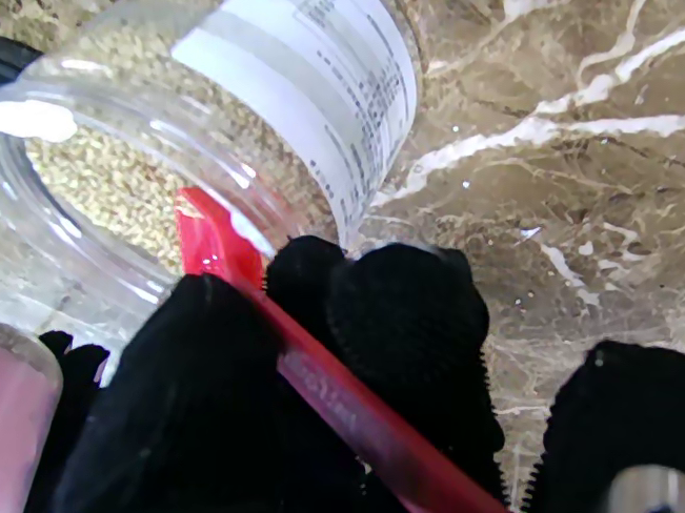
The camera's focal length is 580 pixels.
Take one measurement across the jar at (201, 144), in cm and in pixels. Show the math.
True size ~ 12.3 cm
Edges: (51, 256), (395, 0)
Size in the image = sqrt((395 - 51)**2 + (256 - 0)**2) = 429 px
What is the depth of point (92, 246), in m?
0.162
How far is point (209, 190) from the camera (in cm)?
11.6
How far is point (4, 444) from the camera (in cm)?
16.8
